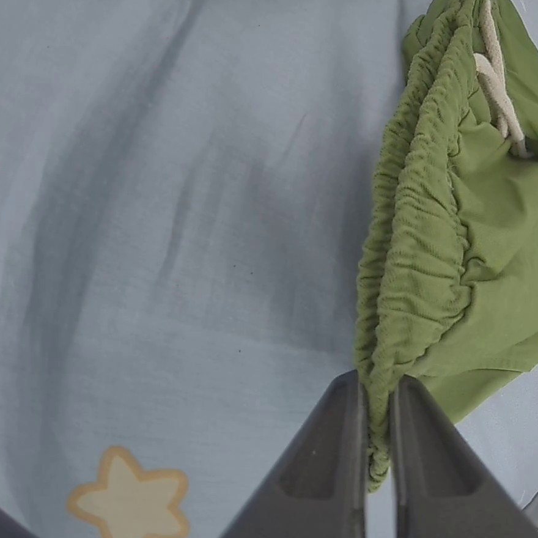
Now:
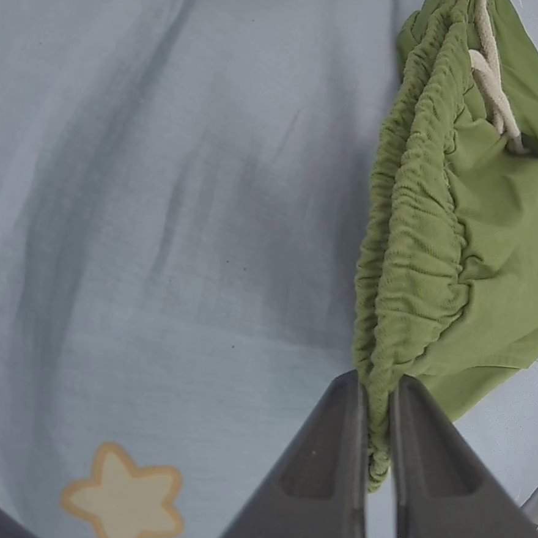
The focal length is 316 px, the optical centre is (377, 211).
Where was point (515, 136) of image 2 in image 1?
[519, 139]
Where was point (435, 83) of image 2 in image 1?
[440, 86]
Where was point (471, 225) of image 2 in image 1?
[474, 227]
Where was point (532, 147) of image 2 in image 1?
[535, 151]
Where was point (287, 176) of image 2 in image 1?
[294, 181]
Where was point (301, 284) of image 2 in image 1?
[307, 288]
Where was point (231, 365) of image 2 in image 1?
[237, 368]
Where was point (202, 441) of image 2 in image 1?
[207, 444]
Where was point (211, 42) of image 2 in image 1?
[219, 46]
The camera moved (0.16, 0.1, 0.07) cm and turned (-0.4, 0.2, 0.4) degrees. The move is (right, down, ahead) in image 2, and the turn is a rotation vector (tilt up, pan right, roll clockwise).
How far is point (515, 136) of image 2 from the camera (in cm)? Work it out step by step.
In image 1: (519, 139)
Lens distortion: too large to triangulate
Depth by eye ≈ 17.4 cm
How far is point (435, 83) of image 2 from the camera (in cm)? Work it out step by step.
In image 1: (440, 86)
Lens distortion: too large to triangulate
Depth by eye ≈ 11.1 cm
